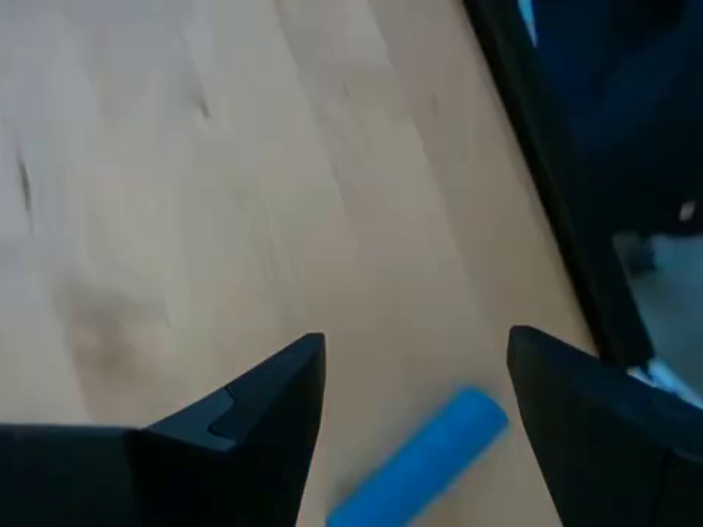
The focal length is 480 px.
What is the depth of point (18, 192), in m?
0.217
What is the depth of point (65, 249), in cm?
21.6
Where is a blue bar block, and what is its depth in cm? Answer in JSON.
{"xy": [456, 436], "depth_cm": 21.3}
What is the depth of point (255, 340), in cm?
22.2
